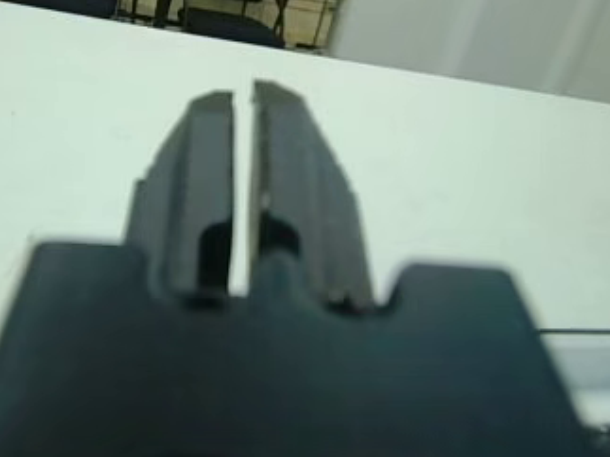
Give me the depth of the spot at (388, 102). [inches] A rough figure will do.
It's 21 inches away.
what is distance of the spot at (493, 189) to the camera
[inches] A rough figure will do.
Around 17 inches.
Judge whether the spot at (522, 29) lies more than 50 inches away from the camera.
Yes
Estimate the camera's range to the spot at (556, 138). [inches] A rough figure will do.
It's 23 inches away.
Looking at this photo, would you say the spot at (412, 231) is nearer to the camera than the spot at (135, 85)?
Yes
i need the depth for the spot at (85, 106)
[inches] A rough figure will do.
14 inches from the camera.
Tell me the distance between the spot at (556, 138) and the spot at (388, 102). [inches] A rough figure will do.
That's roughly 7 inches.
